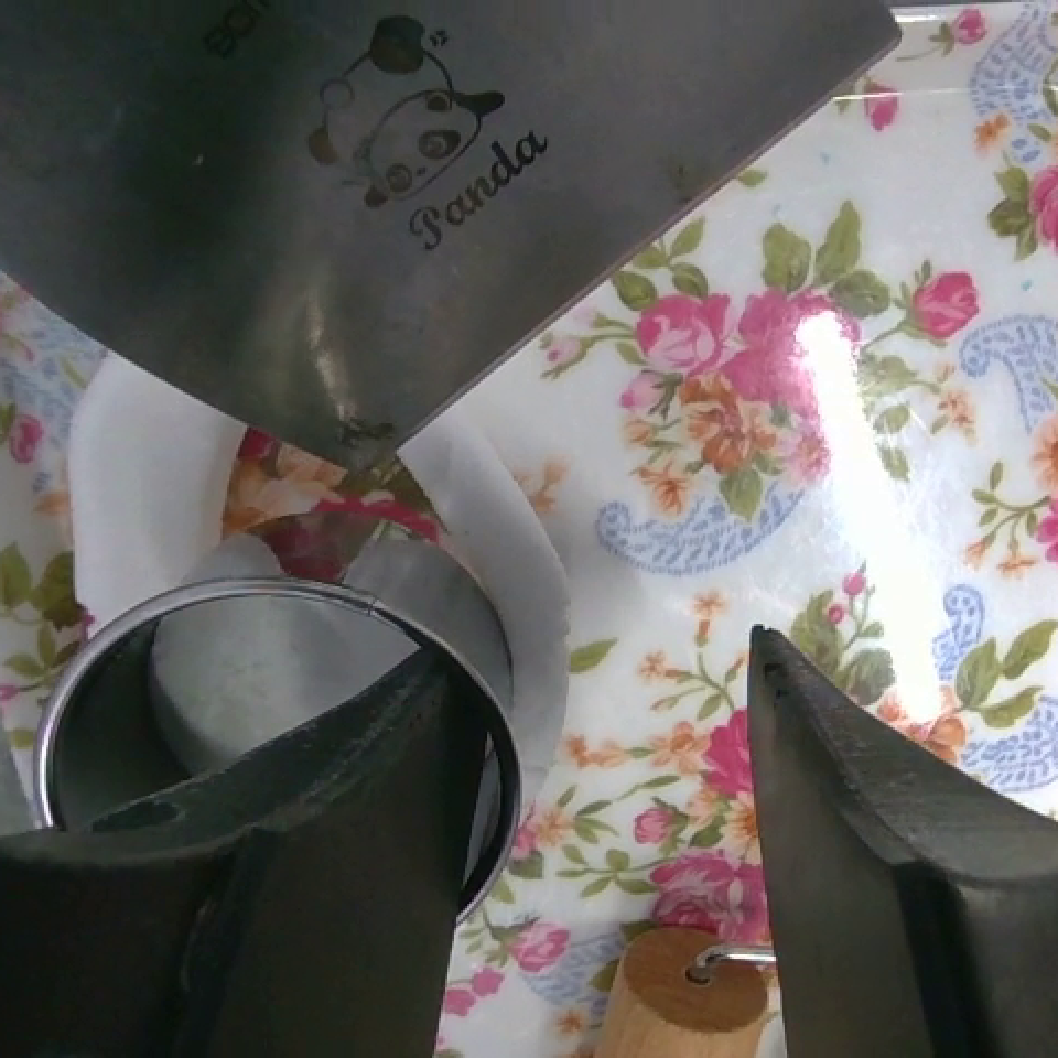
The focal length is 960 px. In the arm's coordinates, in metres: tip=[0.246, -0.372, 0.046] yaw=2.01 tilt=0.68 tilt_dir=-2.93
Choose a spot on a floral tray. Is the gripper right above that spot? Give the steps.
Floral tray: pixel (849, 457)
Going straight down, the gripper lands at: (593, 590)
Offset right in the picture ≈ 0.049 m
Offset up in the picture ≈ 0.025 m
Picture right, in the arm's axes = (cos(yaw), sin(yaw)) = (cos(2.01), sin(2.01)) = (-0.425, 0.905)
Picture up, in the arm's axes = (-sin(yaw), cos(yaw)) = (-0.905, -0.425)
Move = offset right * picture right + offset up * picture up = 0.049 * (-0.425, 0.905) + 0.025 * (-0.905, -0.425) = (-0.043, 0.034) m
Target = tip + move = (0.246, -0.372) + (-0.043, 0.034) = (0.203, -0.338) m
Length of the move = sqrt((-0.043)^2 + 0.034^2) = 0.055 m
Lined up (within 0.02 m)? 0.055 >= 0.02, so no
